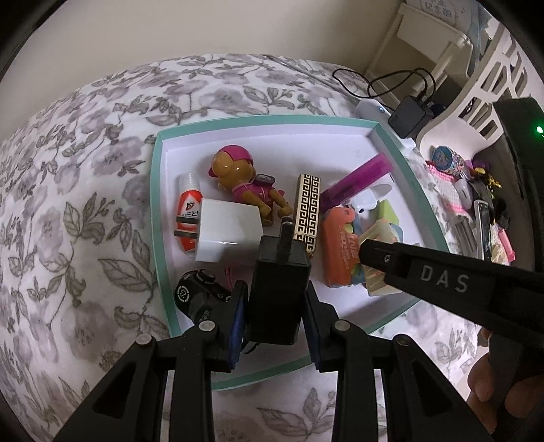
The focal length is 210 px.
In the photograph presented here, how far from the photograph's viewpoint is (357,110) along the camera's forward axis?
292 mm

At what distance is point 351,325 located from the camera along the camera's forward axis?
7.5cm

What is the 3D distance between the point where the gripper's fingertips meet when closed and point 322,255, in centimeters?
7.1

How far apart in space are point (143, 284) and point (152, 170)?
0.319 ft

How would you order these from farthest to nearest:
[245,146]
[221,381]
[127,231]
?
[245,146] → [127,231] → [221,381]

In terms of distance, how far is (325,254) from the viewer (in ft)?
0.57

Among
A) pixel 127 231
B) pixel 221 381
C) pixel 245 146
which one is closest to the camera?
pixel 221 381

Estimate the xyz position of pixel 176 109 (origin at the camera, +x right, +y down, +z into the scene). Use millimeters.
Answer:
(-129, -169, 226)

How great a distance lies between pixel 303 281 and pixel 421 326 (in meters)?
0.19

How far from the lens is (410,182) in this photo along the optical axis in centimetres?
22.7

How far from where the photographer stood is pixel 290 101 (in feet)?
0.88

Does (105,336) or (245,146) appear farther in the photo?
(245,146)

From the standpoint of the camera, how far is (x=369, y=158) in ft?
0.82

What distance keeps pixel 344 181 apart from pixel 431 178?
24.6cm

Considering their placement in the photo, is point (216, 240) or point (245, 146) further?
point (245, 146)

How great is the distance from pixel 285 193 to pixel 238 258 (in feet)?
0.31

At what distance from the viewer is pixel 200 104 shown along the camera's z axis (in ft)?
0.77

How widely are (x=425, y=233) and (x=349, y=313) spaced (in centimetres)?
15.6

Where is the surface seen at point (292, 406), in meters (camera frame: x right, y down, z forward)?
(0.018, 0.146, 0.131)

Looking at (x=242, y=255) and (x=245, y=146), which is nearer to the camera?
(x=242, y=255)

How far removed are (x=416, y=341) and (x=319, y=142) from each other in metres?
0.27

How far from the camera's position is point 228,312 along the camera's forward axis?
0.09m

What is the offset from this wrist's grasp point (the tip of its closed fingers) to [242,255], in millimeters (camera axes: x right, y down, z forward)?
(-18, -21, 1)

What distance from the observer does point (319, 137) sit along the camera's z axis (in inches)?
9.58

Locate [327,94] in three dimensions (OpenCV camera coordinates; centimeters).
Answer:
(10.1, -24.7, 30.1)

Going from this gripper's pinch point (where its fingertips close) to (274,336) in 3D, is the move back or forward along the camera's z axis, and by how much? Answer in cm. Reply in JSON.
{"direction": "back", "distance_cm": 2.8}

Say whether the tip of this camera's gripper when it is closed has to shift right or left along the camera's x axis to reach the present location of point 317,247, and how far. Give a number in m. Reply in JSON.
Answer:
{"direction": "right", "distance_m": 0.042}
